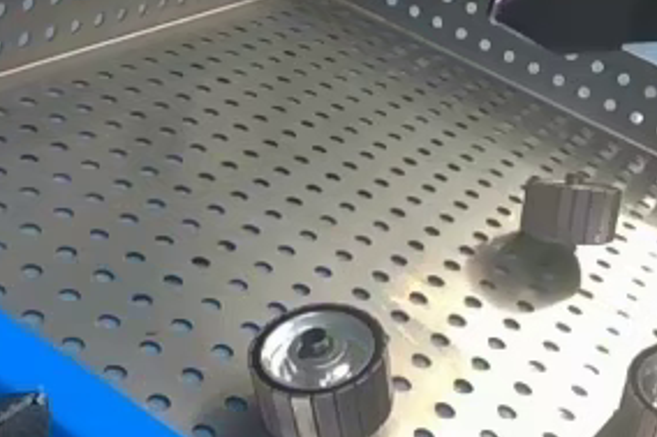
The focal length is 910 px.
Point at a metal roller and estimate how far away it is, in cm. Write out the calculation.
Position in the image: (320, 371)
Edge pixels: (255, 387), (388, 371)
Span in pixels = √((388 − 255)² + (387 − 371)²) = 134 px
Real span ≈ 3.3 cm
Depth = focal length × real span ÷ span in pixels = 910 × 3.3 ÷ 134 = 22.4 cm
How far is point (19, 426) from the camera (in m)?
0.094
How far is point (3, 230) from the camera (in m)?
0.280
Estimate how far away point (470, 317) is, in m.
0.305
